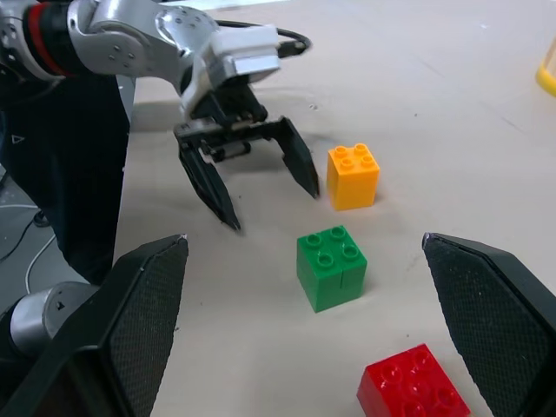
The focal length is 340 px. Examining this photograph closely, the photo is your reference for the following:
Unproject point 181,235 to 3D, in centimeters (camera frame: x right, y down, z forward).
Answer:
(-2.6, 0.8, 9.8)

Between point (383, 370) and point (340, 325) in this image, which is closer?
point (383, 370)

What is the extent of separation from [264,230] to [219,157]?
73 mm

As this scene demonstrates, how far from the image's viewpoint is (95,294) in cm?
6.7

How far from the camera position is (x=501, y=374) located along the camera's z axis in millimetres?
70

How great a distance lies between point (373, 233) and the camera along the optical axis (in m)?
0.258

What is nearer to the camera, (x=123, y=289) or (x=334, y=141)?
(x=123, y=289)

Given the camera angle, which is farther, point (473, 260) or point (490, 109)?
point (490, 109)

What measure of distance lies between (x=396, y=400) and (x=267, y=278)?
0.109 metres

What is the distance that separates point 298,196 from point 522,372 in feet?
0.747

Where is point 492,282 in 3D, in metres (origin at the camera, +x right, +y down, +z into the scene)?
(0.046, 0.016, 0.071)

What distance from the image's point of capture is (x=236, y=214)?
274 millimetres

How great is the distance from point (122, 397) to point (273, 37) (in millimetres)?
214

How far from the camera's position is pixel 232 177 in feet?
1.000

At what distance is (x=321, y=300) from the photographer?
0.204 m

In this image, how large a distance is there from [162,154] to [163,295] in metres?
0.280

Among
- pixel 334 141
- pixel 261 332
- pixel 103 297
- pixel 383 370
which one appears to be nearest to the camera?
pixel 103 297

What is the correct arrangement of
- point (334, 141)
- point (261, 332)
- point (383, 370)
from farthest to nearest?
point (334, 141) > point (261, 332) > point (383, 370)

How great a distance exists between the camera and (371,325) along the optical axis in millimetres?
208

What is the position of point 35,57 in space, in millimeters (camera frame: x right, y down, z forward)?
(-194, -121, 278)

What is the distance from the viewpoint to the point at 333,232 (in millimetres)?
208

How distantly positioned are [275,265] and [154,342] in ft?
0.555

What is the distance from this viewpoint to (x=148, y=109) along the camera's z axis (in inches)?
15.76
